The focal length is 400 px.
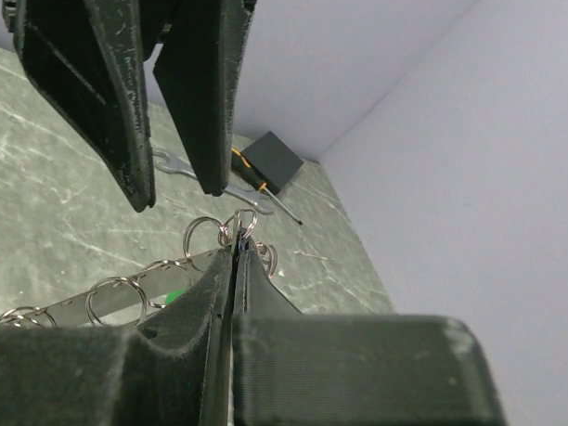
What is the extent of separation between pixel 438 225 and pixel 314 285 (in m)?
0.265

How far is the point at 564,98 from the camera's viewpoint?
0.637m

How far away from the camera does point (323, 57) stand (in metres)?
0.758

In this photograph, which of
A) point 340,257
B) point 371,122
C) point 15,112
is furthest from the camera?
point 371,122

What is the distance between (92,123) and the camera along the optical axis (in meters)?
0.156

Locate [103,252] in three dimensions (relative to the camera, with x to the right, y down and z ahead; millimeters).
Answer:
(-202, 45, 437)

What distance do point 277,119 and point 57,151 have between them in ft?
1.539

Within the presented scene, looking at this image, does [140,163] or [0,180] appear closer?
[140,163]

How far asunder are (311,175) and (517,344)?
19.15 inches

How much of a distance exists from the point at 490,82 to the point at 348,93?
0.859 feet

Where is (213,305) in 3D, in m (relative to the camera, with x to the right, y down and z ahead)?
(-0.016, 0.021, 0.090)

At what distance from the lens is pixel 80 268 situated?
1.335ft

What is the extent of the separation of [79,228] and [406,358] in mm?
467

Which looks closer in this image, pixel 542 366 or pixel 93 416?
pixel 93 416

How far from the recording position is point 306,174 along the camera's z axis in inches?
35.03

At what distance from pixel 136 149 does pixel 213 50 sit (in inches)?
1.96

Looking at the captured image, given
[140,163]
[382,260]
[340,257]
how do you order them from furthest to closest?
[382,260]
[340,257]
[140,163]

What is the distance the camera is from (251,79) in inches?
29.16

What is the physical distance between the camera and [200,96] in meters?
0.166

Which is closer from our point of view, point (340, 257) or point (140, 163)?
point (140, 163)

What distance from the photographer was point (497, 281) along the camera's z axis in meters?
0.656

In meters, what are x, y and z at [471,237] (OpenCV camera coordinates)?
(0.313, 0.040, 0.699)

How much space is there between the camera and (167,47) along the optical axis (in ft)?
0.573
